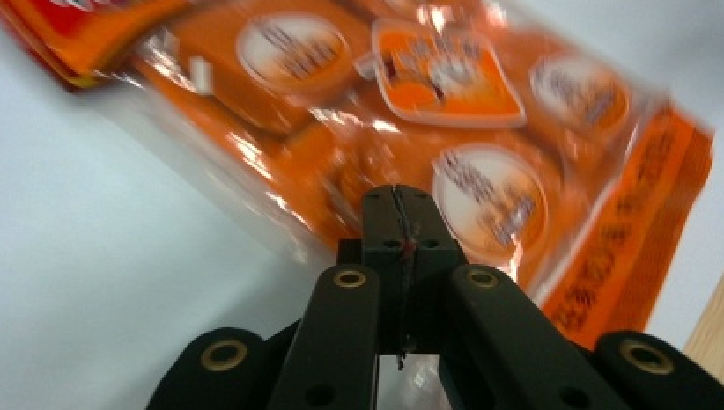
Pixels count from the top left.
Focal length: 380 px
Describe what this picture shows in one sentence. A black gripper is held over a clear and orange plastic bag of orange packages on a pale surface, with part of a red and orange package in the top left corner.
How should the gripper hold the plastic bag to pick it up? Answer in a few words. Gently, without tearing the plastic
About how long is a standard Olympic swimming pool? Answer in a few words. 50 metres
Give me the range from the camera to pixel (494, 236). Use cm. Just the number. 10.8
In terms of distance to the camera, which is greater: pixel (325, 120) or pixel (219, 20)? pixel (219, 20)
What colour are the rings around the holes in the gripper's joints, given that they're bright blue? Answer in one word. Gold
